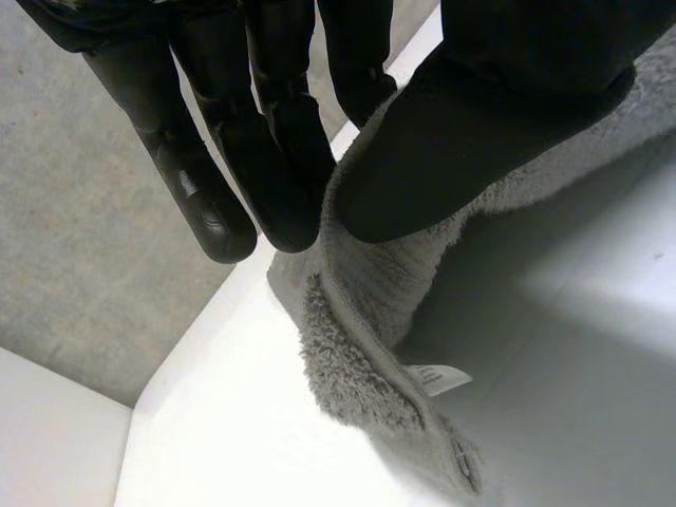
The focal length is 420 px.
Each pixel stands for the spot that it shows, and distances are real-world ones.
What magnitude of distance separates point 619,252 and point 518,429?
7.7 cm

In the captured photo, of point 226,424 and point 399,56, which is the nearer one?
point 226,424

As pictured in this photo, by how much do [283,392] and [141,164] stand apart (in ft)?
1.459

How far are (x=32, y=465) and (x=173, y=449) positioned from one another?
0.550 ft

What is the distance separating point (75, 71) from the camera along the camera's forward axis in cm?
54.6

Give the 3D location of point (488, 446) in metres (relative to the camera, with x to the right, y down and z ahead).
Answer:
(0.054, 0.068, 0.149)

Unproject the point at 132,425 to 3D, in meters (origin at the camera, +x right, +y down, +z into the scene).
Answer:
(-0.289, 0.236, 0.576)

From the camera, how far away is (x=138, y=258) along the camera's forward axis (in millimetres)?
615

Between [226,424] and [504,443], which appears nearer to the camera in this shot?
[504,443]

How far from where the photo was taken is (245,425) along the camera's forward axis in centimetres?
31.9

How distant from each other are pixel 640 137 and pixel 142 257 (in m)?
0.613

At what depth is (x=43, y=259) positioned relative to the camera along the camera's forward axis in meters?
0.571

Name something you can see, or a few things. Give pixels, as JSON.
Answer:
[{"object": "small white label", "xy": [438, 377]}]

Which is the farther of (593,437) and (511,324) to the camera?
(511,324)

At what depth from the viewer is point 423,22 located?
2.289 ft

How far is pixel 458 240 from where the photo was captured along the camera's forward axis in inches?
9.12

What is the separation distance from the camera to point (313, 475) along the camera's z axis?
222 mm

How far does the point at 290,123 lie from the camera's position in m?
0.140
